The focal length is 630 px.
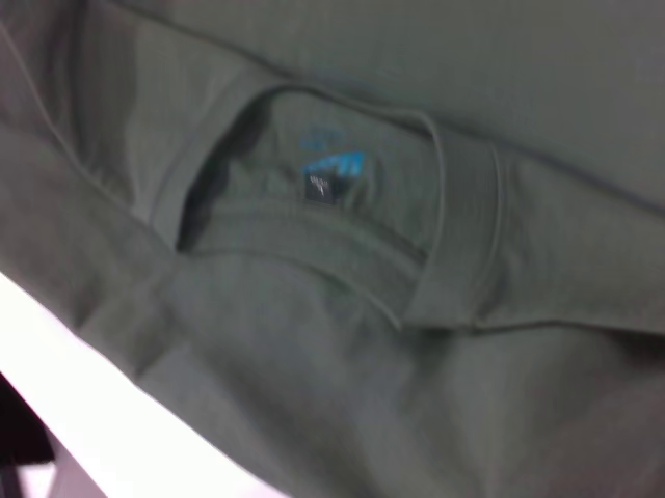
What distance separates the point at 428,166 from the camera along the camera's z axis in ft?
0.941

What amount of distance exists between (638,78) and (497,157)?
5.9cm

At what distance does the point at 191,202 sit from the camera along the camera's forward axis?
33.8 cm

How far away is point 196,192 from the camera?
338 millimetres

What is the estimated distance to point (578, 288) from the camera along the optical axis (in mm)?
247

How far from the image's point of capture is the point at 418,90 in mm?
287

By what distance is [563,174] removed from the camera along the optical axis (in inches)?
9.85

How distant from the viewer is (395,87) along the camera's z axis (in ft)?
0.965

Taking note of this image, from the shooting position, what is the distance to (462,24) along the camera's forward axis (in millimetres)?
278

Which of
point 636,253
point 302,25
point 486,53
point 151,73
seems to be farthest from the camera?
point 151,73

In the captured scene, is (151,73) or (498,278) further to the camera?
(151,73)

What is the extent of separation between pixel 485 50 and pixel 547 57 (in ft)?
0.088

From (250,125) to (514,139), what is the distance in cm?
14.0

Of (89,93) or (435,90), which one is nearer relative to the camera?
(435,90)

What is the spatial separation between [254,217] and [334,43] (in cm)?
9.5

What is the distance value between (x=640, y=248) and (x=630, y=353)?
4.1 centimetres

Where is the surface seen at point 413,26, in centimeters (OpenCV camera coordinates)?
(3.4, -10.3, 29.1)

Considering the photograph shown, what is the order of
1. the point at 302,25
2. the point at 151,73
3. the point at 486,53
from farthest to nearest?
the point at 151,73, the point at 302,25, the point at 486,53

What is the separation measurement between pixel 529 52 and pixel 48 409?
34.9 cm

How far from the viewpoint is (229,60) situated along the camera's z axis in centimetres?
34.4

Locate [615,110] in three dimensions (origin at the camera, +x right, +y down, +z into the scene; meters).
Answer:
(0.106, -0.054, 0.243)

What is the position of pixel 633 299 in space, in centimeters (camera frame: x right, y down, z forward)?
(11.1, 1.8, 23.8)

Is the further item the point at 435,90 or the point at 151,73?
the point at 151,73
